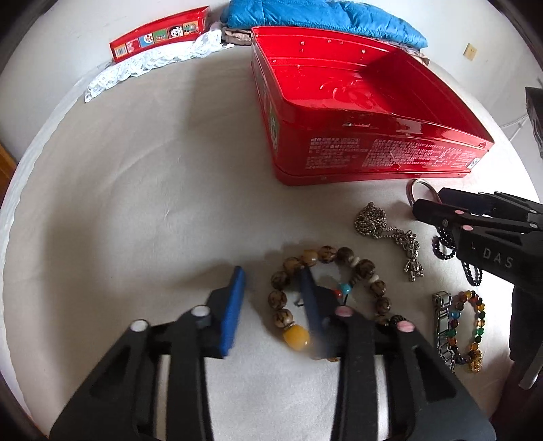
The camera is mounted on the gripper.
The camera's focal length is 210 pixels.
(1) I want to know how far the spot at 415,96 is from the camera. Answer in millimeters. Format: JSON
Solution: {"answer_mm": 223}
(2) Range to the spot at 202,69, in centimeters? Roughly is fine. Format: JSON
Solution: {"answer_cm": 24}
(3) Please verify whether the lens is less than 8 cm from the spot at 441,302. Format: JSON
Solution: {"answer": false}
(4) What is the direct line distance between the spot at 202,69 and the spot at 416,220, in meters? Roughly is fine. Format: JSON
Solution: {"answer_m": 0.34}
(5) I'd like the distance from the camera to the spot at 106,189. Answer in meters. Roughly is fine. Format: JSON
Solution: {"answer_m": 0.15}
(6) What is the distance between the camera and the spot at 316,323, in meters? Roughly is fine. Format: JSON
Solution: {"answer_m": 0.08}
